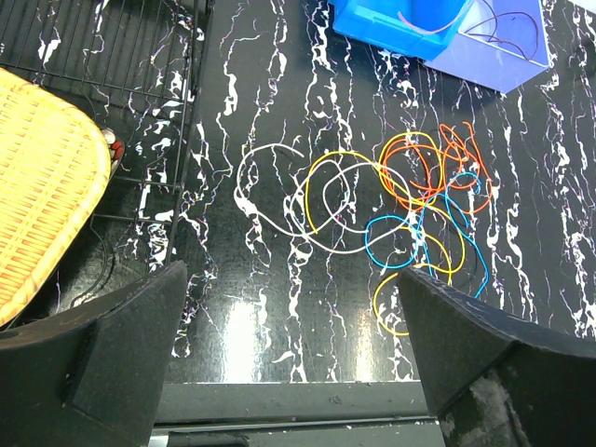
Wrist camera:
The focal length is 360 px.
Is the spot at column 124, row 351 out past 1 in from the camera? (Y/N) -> Y
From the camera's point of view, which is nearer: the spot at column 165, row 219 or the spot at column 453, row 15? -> The spot at column 165, row 219
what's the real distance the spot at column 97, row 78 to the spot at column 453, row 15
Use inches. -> 16.6 in
